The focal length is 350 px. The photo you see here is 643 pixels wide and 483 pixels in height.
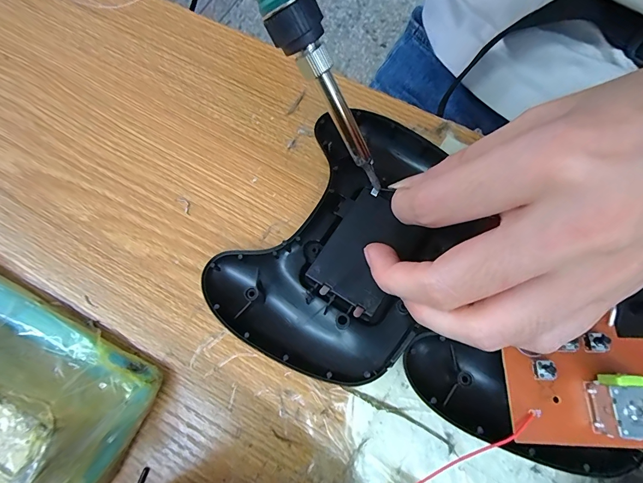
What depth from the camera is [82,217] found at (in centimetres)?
18.6

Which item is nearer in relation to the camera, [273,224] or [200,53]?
[273,224]

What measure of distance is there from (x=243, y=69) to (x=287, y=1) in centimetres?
11.1

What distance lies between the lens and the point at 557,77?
0.208 metres

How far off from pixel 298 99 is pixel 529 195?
0.144 m

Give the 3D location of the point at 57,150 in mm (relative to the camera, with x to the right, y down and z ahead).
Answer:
(-150, -52, 199)

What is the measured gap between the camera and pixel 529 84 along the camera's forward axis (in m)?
0.217

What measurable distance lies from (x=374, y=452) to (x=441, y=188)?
110mm

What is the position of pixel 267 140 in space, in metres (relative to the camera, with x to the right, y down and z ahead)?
(-0.030, -0.056, 0.196)

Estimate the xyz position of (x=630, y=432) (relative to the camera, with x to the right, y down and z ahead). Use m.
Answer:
(0.099, 0.061, 0.112)

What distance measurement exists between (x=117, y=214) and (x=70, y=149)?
0.175ft

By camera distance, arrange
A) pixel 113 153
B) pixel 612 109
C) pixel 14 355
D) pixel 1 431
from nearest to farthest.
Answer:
pixel 612 109 → pixel 1 431 → pixel 14 355 → pixel 113 153

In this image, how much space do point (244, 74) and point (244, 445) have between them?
0.199 meters

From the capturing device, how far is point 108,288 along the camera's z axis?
173 mm

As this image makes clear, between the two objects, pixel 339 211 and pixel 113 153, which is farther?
pixel 113 153

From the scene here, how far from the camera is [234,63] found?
215 mm

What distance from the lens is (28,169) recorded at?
0.640 ft

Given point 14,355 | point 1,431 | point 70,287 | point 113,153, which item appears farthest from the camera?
point 113,153

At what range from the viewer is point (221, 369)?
6.23 inches

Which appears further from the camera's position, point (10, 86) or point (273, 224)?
point (10, 86)

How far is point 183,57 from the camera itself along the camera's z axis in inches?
8.59

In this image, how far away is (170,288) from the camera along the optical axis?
0.563ft

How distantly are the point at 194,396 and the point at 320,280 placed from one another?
76 millimetres
